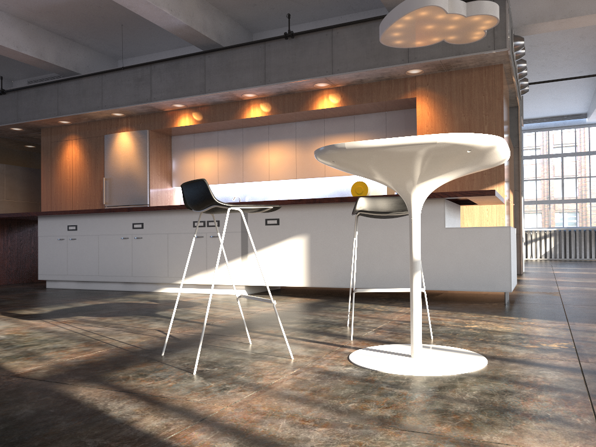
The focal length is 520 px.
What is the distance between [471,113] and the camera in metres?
6.48

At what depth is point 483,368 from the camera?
7.13 ft

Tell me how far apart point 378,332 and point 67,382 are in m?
1.71

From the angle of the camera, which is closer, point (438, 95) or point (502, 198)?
point (502, 198)

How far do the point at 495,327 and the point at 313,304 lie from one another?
176cm

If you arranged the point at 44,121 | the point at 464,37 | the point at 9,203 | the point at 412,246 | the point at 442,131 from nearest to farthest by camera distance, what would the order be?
the point at 412,246 < the point at 464,37 < the point at 442,131 < the point at 44,121 < the point at 9,203

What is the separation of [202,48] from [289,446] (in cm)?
738

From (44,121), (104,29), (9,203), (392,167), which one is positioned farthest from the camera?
(9,203)

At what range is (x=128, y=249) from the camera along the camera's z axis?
5950mm

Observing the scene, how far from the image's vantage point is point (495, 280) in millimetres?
4345

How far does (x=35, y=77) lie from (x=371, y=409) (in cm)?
1124

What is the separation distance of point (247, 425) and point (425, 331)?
1779 millimetres

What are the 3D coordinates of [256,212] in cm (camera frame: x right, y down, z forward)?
(-32, -11, 255)

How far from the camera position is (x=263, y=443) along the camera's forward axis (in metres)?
1.39

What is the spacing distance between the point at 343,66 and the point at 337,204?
2.55 m

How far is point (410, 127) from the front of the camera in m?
7.35

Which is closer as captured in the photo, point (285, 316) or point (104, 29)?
point (285, 316)

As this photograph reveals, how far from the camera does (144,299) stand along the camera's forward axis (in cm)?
507

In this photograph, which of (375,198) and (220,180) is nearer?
(375,198)

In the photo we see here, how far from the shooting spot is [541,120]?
569 inches

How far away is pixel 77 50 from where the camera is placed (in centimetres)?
875

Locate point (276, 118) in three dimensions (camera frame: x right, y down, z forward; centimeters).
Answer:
(-67, -177, 784)

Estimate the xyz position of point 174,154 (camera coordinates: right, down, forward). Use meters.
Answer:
(-2.54, -1.40, 9.01)
